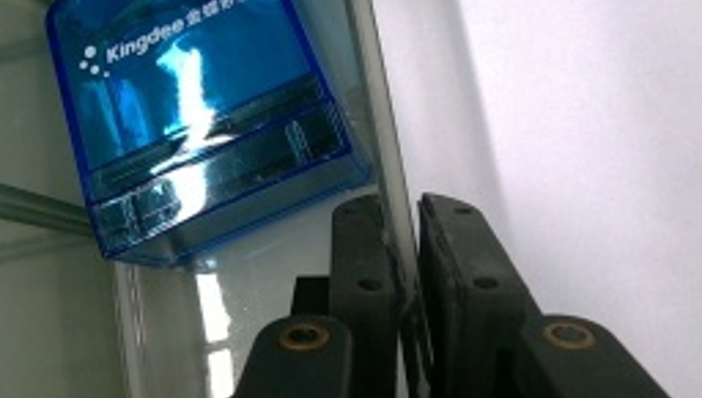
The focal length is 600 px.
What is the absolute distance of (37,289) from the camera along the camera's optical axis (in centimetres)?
10.5

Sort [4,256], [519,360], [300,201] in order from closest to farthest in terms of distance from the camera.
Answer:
[519,360] < [4,256] < [300,201]

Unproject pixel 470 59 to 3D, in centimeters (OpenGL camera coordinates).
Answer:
(2.5, 2.9, -12.7)

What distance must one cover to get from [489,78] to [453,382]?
7.1 centimetres

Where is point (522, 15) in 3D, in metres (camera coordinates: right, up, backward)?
(0.036, 0.038, -0.126)

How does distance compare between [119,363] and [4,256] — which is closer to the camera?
[4,256]

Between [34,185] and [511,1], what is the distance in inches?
3.97

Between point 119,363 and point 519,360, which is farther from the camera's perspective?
point 119,363

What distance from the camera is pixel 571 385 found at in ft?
0.202

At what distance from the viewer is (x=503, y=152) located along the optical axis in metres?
0.122

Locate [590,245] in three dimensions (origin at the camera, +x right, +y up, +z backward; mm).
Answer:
(47, -9, -115)

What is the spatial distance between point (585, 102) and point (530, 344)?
0.224 ft

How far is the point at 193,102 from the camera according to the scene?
0.110m

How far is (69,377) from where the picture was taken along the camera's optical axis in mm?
107

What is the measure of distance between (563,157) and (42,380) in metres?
0.105

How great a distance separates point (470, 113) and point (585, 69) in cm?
2.4

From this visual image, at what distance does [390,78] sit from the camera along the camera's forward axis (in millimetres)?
129

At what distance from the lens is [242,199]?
10.6cm

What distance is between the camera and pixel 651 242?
0.113 meters

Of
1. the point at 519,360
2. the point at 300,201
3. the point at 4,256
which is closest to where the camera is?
the point at 519,360

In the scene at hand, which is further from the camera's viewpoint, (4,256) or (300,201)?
(300,201)

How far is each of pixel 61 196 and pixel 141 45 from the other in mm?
33

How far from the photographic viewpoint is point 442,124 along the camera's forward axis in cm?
12.5
